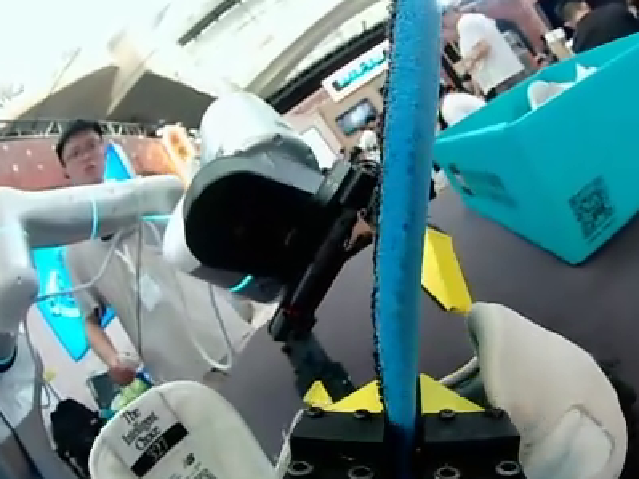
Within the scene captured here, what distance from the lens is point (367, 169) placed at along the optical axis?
0.189 m

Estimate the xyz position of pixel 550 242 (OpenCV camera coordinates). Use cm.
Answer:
(21.6, 0.1, 26.5)

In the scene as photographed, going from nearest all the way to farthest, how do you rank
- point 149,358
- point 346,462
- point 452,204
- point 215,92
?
point 346,462 < point 452,204 < point 149,358 < point 215,92

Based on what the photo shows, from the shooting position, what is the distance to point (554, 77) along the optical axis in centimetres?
44.6

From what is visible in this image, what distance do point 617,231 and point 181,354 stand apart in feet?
3.528

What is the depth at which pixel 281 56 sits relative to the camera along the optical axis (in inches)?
236.65

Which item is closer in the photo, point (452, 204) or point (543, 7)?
point (452, 204)

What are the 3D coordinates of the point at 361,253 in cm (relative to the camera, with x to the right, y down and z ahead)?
(10.3, 3.6, 83.2)

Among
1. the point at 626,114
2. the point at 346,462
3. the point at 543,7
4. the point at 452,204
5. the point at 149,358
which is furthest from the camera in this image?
the point at 543,7

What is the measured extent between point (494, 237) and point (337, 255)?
27.6 centimetres

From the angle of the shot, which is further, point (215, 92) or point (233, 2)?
point (215, 92)

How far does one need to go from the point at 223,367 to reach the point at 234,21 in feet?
19.020

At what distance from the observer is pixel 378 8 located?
540.2 centimetres

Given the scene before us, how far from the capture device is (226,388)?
67.4cm

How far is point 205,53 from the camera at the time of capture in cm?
523.2

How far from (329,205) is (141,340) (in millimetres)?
995

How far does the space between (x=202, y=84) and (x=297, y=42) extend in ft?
6.343

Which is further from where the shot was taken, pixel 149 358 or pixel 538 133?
pixel 149 358

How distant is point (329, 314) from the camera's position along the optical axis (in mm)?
609

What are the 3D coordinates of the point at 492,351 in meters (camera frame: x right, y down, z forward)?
(0.055, 0.037, 0.095)

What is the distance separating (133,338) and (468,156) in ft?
3.494

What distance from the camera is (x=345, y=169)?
190 mm

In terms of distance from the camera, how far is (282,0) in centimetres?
479.3
